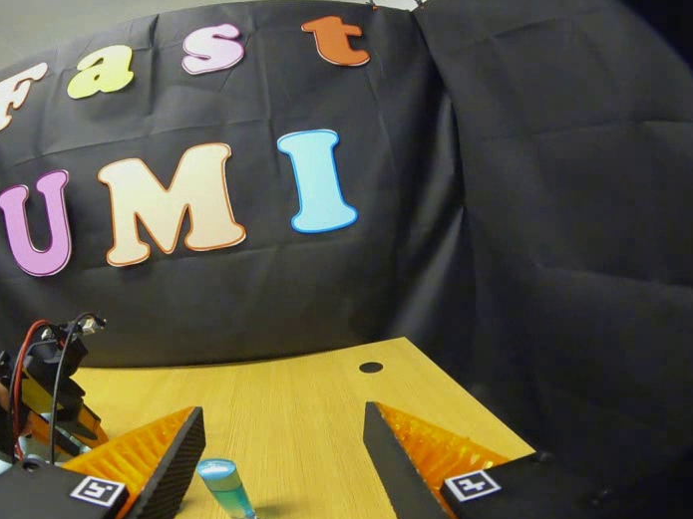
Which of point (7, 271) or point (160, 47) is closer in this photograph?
point (7, 271)

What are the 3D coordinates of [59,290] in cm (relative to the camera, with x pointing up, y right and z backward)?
(-9.1, -78.2, -61.7)

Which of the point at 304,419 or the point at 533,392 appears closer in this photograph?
the point at 304,419

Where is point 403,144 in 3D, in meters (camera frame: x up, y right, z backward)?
(0.373, 0.177, -0.869)

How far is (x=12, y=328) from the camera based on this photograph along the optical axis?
0.555 m

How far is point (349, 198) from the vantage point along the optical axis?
0.827 metres

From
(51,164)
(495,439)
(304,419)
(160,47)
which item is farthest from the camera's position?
(160,47)

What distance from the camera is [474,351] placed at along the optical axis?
36.93 inches

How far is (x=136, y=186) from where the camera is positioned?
700 mm

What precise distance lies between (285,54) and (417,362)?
3.636 feet

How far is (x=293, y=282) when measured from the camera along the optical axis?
0.789 m

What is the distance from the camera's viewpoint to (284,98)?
0.831 meters

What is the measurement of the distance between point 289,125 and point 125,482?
3.032 feet

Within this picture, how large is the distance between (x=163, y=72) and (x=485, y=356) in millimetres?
1446

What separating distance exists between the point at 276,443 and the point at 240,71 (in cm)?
111.7

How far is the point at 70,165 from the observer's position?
62.3 cm

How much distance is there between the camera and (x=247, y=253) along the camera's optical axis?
763mm

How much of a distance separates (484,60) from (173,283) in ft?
3.910

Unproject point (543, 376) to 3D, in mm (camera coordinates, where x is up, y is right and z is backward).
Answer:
(-343, 564, -707)

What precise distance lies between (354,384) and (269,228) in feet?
1.530

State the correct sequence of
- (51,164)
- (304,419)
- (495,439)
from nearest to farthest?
1. (495,439)
2. (304,419)
3. (51,164)

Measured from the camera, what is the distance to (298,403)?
22.71 inches

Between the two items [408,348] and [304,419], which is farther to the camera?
[408,348]
